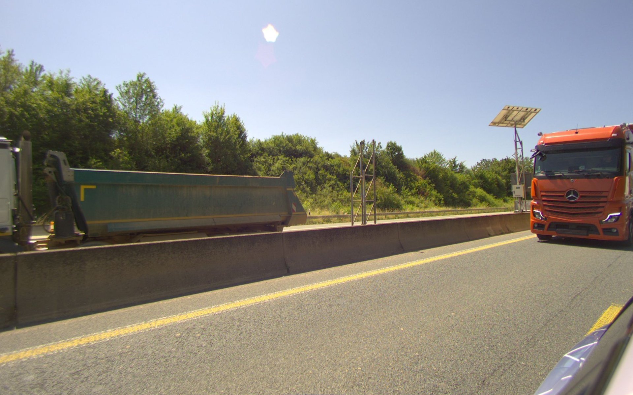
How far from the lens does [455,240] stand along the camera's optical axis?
35.8 ft

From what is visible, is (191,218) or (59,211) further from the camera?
(191,218)

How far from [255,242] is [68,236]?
3874 millimetres

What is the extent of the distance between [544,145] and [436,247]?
562 cm

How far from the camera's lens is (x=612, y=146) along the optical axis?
1003 cm

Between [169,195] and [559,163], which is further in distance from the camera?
[559,163]

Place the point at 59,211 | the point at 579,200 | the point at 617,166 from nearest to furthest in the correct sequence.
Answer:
the point at 59,211 < the point at 617,166 < the point at 579,200

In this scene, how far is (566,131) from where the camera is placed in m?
10.9

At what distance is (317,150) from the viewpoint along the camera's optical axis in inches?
1857

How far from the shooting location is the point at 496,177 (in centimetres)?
7352

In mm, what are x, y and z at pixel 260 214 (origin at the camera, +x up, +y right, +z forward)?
(-582, -1489, 9462)

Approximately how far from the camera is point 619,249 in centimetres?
942

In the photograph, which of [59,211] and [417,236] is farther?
[417,236]

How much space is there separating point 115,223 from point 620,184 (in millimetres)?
13529

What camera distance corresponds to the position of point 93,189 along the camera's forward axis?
6814mm

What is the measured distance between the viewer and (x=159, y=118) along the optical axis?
30043 millimetres

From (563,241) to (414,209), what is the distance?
3513cm

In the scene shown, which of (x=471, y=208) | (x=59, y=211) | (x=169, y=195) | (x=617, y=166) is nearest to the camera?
(x=59, y=211)

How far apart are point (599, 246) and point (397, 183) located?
43301 mm

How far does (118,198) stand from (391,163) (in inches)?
1966

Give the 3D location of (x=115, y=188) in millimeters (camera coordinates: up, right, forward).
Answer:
(103, -4230, 7050)

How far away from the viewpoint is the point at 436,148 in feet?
205

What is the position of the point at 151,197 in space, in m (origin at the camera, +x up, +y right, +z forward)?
(-0.09, -3.69, 7.50)
